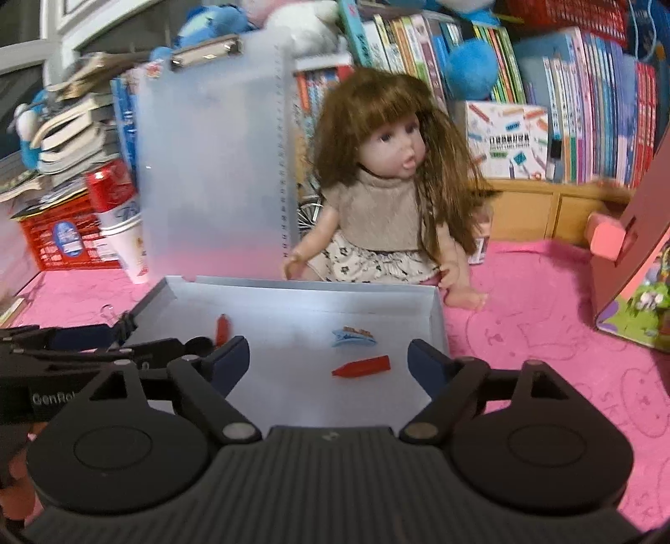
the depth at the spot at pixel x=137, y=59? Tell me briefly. Depth: 324 millimetres.
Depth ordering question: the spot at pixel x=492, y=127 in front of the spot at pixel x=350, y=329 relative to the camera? no
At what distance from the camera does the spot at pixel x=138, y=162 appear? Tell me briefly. Approximately 349 millimetres.
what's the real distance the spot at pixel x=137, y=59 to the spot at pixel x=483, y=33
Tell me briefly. Around 496 millimetres, point to point.
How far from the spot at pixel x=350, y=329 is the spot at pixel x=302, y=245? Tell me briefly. Straight line: 117 millimetres.
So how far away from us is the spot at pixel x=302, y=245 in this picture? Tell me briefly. Maybe 334 millimetres.
